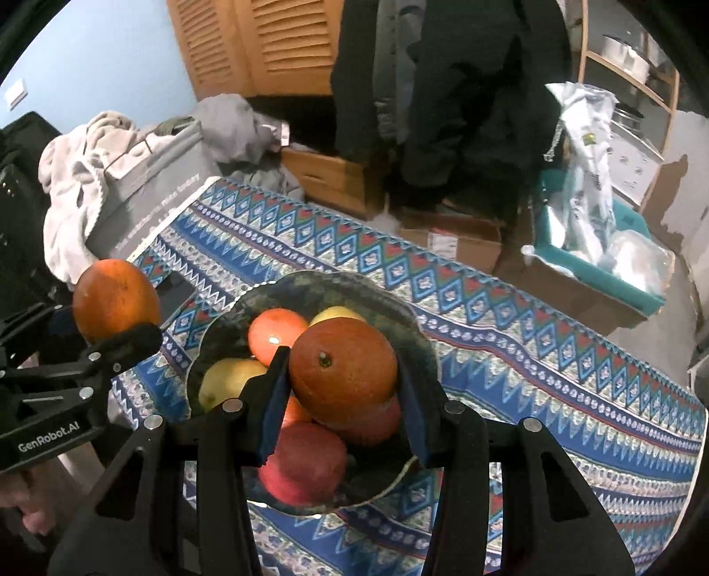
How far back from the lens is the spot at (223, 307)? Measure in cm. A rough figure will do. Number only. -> 34
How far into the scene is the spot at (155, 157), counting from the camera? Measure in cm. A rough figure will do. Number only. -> 38
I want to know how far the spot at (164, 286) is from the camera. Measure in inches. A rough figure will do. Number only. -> 14
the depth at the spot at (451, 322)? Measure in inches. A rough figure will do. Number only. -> 11
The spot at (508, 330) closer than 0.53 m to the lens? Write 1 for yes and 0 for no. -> 1
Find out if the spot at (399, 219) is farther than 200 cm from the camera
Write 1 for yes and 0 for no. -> 0
